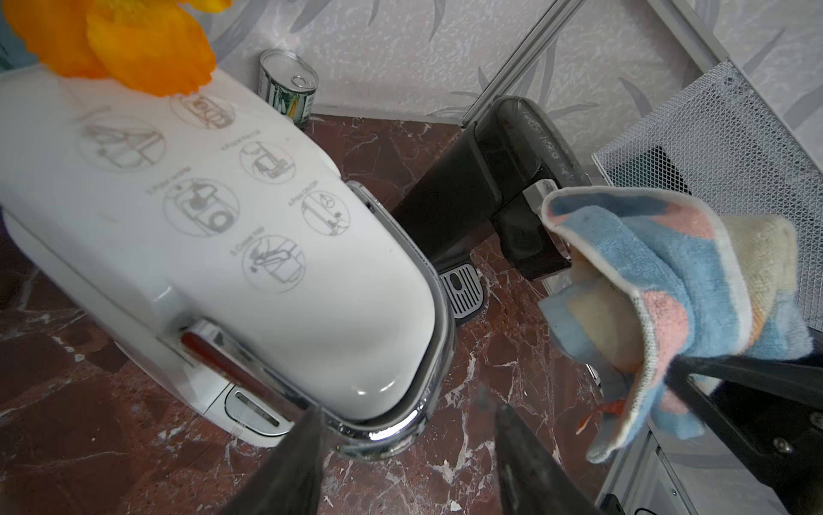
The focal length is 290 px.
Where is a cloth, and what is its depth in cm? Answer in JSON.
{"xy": [684, 281], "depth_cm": 14.9}
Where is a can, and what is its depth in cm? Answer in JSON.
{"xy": [287, 88], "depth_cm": 38.4}
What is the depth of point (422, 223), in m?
0.40
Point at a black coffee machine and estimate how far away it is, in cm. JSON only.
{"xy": [481, 192], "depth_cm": 32.2}
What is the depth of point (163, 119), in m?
0.11
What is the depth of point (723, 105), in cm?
41.5
